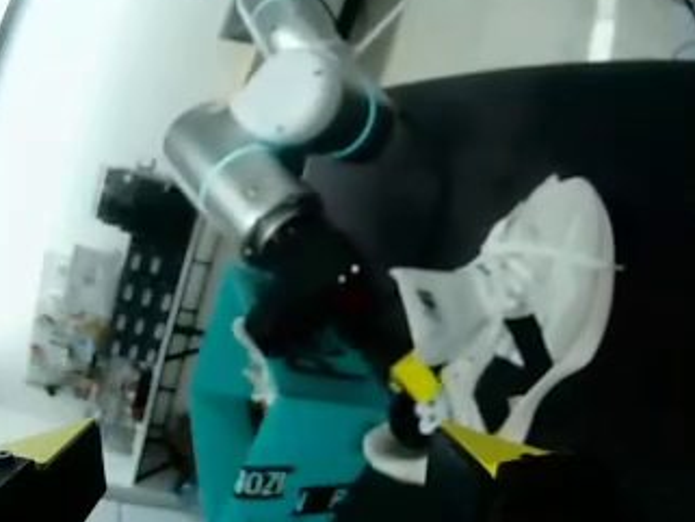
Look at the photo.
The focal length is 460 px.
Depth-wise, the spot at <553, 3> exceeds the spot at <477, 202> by 3 feet.
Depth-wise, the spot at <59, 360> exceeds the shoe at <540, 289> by 9 feet.
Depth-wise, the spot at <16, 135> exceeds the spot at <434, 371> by 7 feet.
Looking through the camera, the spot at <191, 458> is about 10 feet away.
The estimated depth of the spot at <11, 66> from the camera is 8 feet.
